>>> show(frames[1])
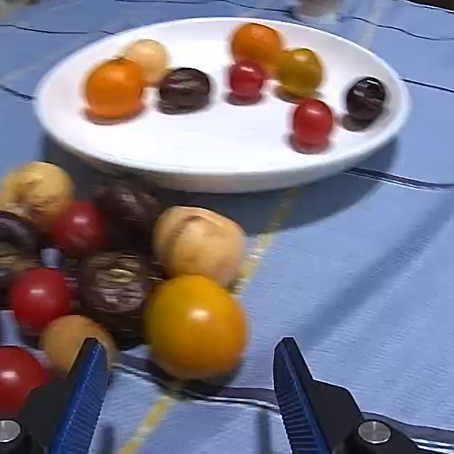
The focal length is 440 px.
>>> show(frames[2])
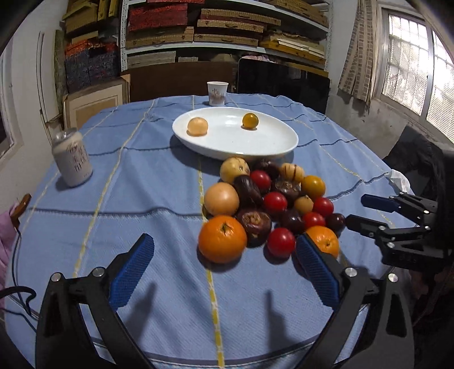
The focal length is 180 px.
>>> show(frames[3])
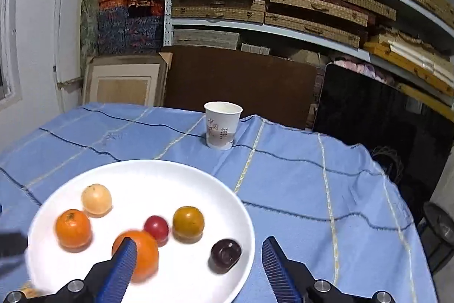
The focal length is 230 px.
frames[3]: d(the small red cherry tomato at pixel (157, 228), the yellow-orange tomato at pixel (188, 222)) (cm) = 3.5
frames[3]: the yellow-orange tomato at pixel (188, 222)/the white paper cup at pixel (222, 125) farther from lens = white paper cup
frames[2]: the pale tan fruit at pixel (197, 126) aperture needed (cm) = 4.2
